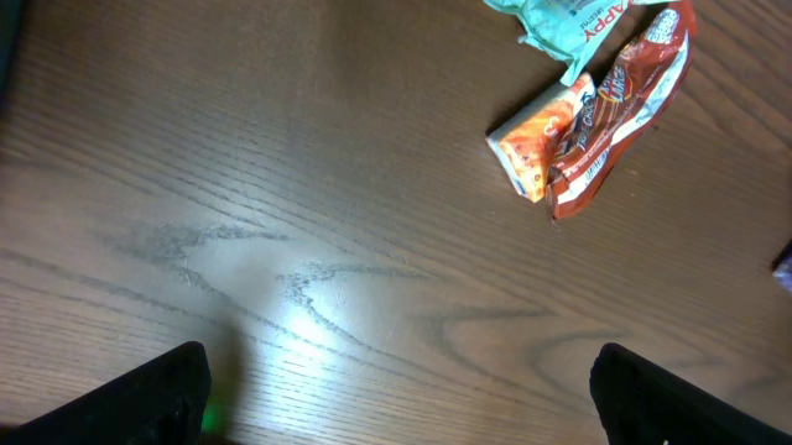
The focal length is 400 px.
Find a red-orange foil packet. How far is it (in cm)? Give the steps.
Location: (639, 87)
Edge pixels: (596, 91), (647, 126)
Span in the image = sqrt((647 - 596)^2 + (126 - 91)^2) = 62 px
Physical span ≈ 3.9 cm
Depth = focal length * physical span / span in the image = 400 * 3.9 / 62 = 25.2 cm
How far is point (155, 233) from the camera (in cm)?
26.6
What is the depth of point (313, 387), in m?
0.322
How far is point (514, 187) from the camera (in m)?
0.295
